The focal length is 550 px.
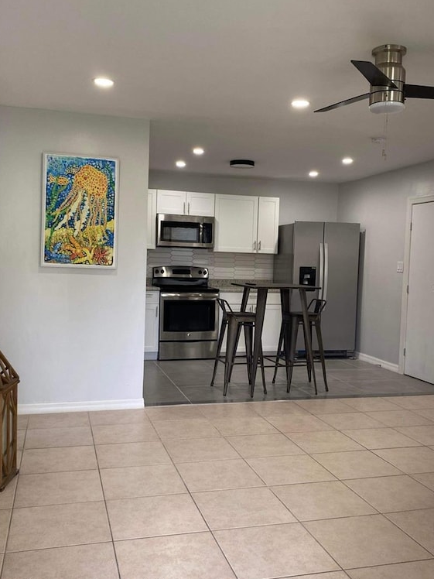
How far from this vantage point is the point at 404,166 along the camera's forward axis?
6.29 metres

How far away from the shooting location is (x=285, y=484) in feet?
10.4

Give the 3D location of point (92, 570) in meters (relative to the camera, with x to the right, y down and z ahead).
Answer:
(-0.51, 1.16, 2.25)

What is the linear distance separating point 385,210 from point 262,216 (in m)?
1.61

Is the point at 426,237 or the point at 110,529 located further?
the point at 426,237

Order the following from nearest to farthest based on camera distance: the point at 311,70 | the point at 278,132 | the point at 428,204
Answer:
the point at 311,70
the point at 278,132
the point at 428,204

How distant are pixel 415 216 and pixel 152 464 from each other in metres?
4.26

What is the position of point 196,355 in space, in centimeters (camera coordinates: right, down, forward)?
(-26, 84, 697)

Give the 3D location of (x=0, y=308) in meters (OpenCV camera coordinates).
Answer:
(-1.70, 0.15, 4.31)

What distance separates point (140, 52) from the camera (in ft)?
10.0

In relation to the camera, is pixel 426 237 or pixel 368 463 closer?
pixel 368 463

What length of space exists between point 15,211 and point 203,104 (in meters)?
1.69

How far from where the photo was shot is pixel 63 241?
14.4 ft

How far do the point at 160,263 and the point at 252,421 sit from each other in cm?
358

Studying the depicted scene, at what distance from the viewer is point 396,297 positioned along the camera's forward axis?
6522 millimetres

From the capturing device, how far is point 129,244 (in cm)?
457

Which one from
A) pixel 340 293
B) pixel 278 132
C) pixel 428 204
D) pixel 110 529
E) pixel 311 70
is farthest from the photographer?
pixel 340 293

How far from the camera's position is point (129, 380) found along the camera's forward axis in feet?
15.3

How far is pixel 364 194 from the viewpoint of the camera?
7.28 meters

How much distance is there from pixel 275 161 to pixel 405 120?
2.15 meters

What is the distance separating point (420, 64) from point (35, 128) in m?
2.86

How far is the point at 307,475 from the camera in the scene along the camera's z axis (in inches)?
130

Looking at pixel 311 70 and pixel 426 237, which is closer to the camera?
pixel 311 70
